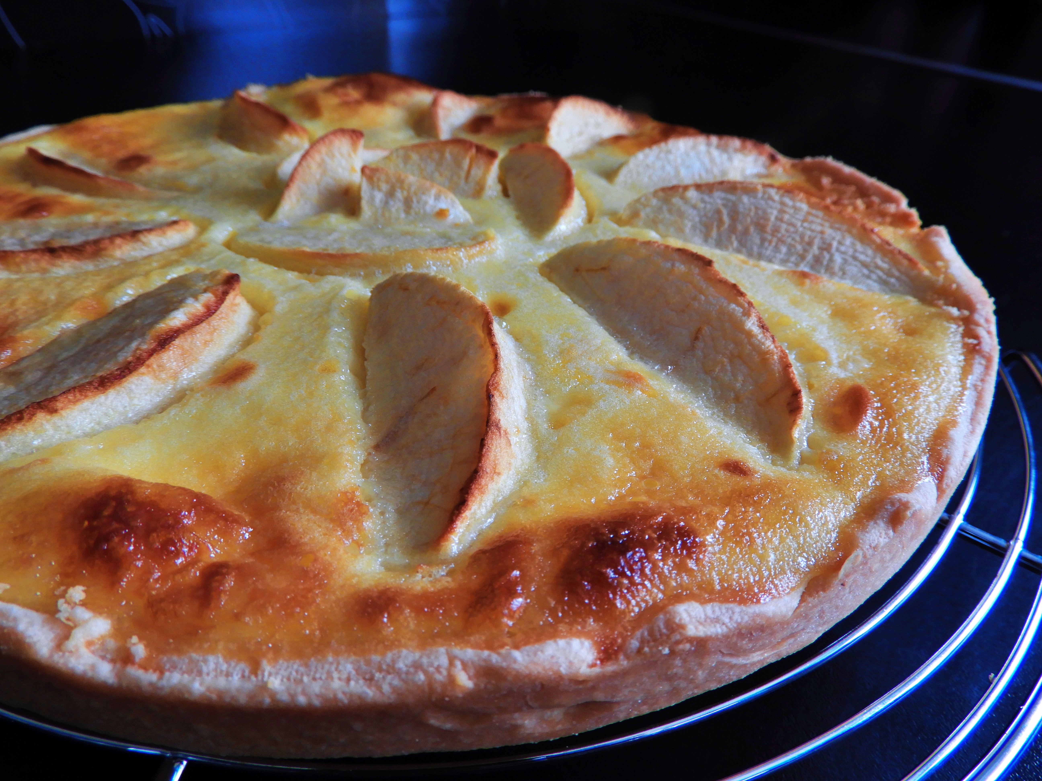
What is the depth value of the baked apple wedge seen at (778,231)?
Its depth is about 9.7 inches.
